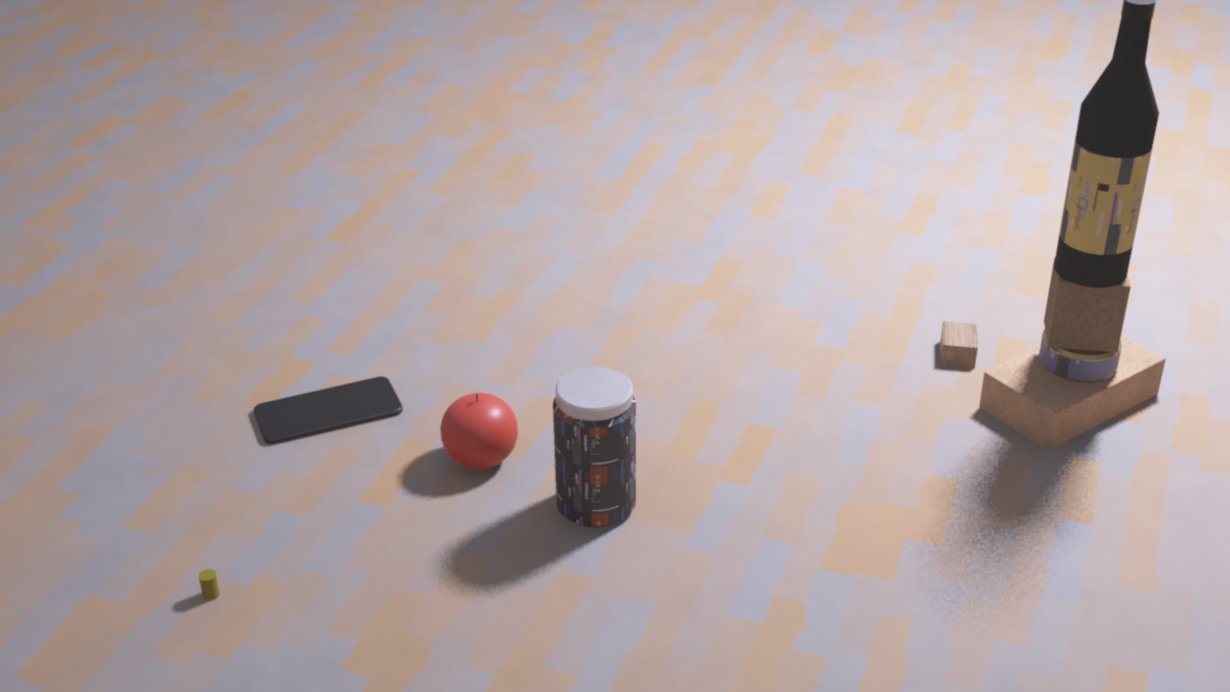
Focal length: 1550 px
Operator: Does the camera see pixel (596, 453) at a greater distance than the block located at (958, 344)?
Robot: no
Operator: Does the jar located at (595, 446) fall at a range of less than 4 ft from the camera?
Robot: no
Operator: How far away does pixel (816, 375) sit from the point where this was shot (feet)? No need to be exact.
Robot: 6
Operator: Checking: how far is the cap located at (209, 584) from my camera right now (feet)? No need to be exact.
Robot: 5
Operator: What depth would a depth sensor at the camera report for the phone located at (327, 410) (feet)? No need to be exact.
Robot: 6
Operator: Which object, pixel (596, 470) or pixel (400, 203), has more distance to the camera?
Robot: pixel (400, 203)
